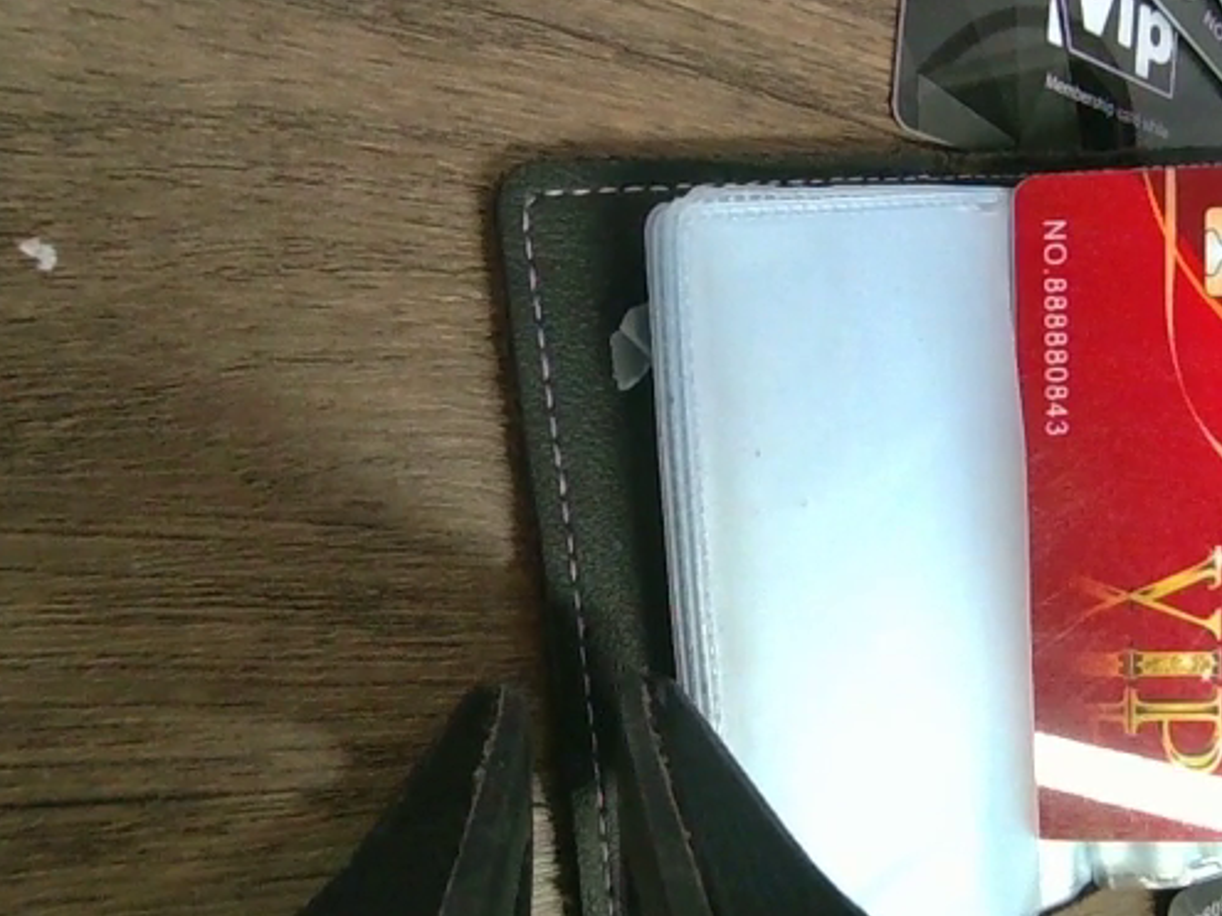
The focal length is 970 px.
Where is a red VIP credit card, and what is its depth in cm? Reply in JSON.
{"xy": [1166, 527], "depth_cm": 12.0}
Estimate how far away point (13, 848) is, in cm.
7.8
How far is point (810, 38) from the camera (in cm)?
11.8
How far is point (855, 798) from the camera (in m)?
0.11
